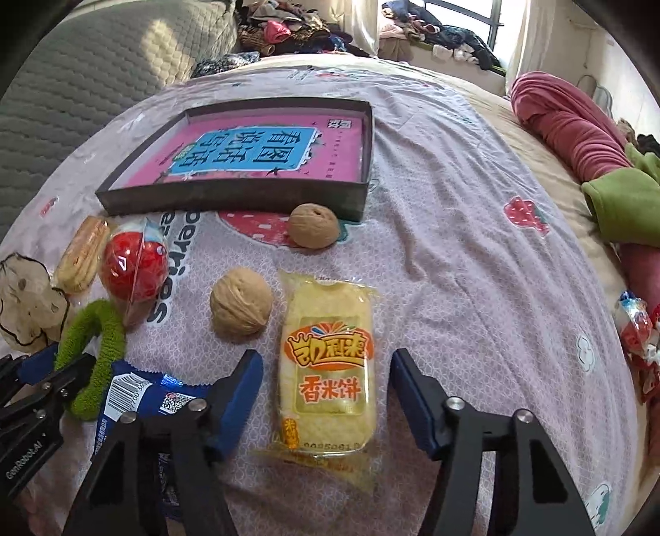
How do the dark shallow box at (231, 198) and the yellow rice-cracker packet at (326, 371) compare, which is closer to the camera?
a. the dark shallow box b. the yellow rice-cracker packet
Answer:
b.
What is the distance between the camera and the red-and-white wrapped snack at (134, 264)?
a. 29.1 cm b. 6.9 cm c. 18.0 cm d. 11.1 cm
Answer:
d.
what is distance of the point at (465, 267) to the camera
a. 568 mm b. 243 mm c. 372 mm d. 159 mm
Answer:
d.
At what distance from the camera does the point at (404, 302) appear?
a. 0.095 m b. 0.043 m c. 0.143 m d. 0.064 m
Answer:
c.
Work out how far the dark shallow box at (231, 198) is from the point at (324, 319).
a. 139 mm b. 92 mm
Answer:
a.
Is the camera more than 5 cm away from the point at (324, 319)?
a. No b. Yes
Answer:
b.
